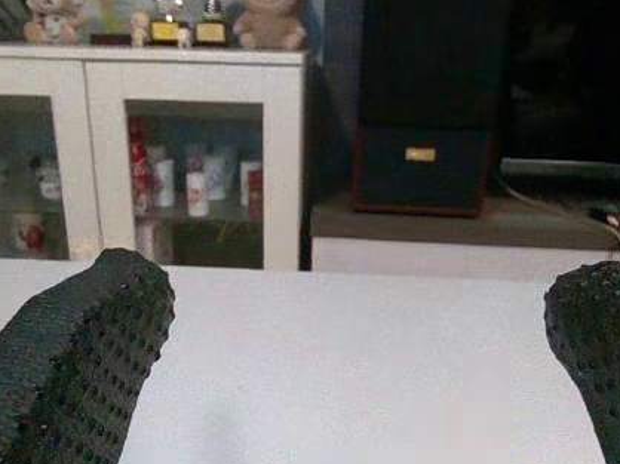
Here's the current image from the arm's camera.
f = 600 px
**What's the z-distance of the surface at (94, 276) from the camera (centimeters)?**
8.9 centimeters

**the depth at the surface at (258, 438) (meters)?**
0.310 meters

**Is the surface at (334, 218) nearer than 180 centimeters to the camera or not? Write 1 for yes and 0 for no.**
1

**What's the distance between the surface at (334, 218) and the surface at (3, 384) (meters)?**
0.941 meters

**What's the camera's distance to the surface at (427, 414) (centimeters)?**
32.9 centimeters

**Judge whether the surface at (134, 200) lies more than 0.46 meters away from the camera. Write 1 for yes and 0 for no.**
1

